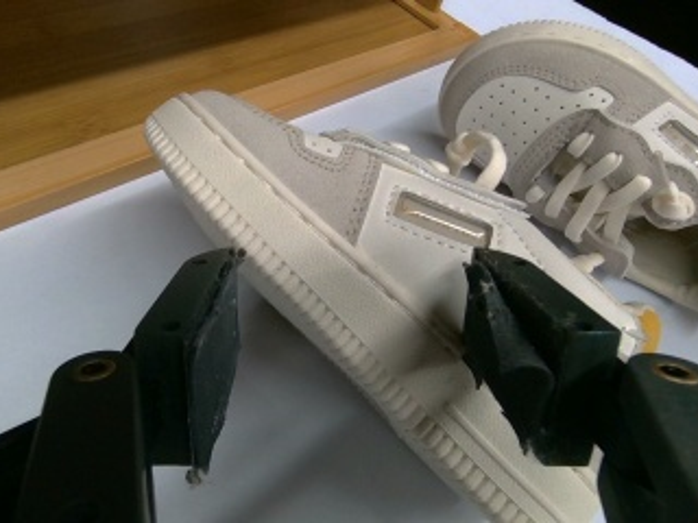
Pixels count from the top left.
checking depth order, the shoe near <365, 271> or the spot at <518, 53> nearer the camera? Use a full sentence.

Looking at the shoe near <365, 271> and the spot at <518, 53>, what sits nearer the lens is the shoe near <365, 271>.

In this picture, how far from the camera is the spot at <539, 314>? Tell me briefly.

The spot at <539, 314> is at a depth of 3.1in.

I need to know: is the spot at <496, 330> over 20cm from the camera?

no

